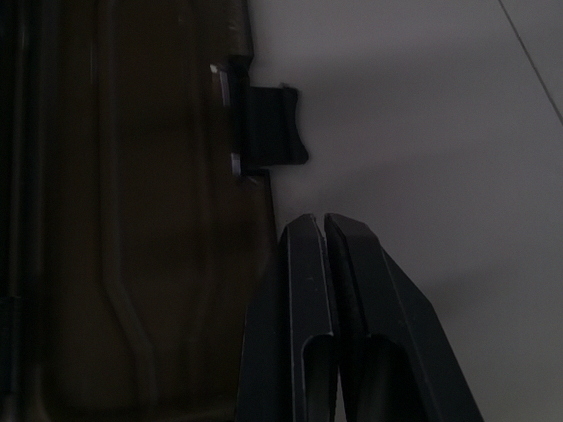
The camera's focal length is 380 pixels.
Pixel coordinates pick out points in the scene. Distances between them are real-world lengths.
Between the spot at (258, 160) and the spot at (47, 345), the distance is eight centimetres.
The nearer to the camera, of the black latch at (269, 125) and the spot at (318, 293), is the spot at (318, 293).
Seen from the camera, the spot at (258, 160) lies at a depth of thirteen centimetres.
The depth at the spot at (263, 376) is six centimetres.
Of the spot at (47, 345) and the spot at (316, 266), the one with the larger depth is the spot at (47, 345).
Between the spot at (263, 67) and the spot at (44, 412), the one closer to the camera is the spot at (44, 412).
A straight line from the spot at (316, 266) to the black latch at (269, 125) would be seven centimetres long.
